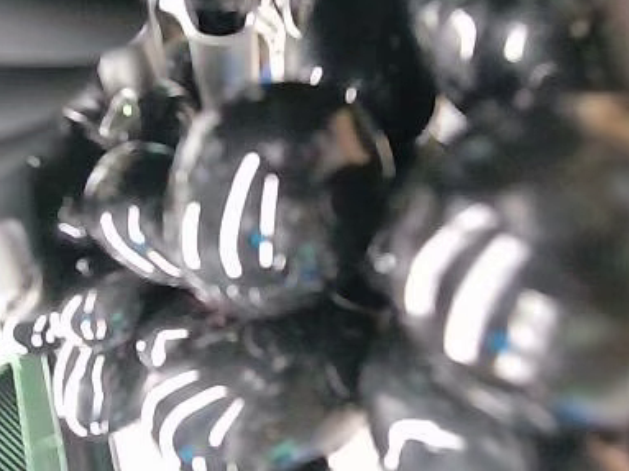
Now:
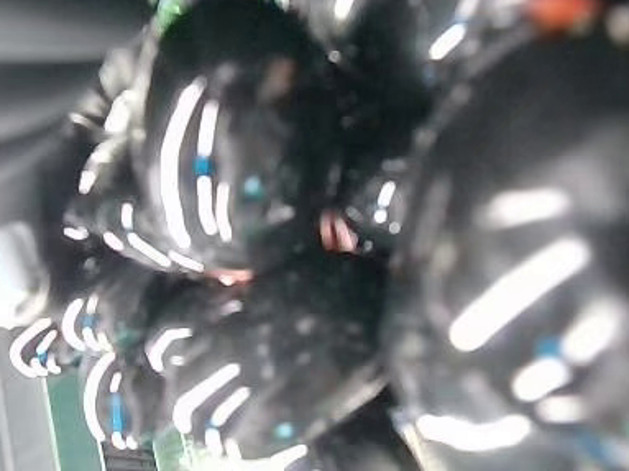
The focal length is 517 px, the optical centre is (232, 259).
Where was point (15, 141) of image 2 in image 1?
on the gripper
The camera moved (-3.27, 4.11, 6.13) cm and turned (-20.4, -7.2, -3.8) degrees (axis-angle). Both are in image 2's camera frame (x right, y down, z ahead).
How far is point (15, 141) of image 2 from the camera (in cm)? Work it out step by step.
Match in image 1: it moves with the camera, so can't triangulate
Estimated depth ≈ 5.8 cm
